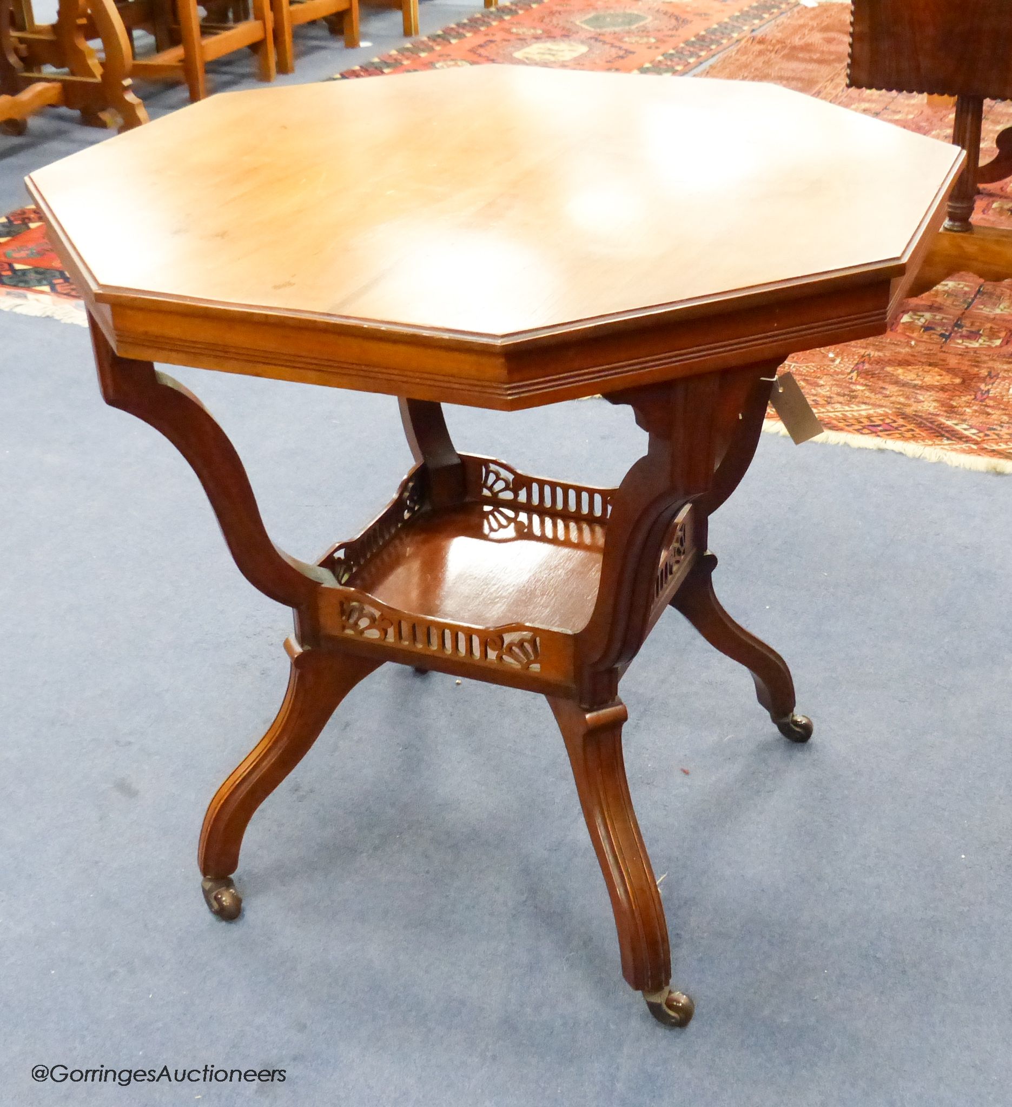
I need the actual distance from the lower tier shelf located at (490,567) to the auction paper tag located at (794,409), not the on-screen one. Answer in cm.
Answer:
38.8 cm
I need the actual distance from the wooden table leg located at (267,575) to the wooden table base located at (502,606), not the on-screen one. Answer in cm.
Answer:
26.1 cm
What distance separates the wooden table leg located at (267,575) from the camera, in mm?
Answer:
1901 mm
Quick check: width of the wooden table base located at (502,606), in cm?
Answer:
73.2 cm
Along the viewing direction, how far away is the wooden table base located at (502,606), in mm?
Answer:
2012 mm
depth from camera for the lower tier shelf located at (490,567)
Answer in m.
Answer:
2.085 m
